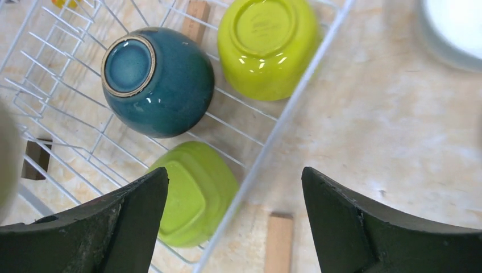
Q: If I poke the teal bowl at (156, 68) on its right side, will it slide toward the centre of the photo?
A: No
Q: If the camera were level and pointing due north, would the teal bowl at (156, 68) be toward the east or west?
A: West
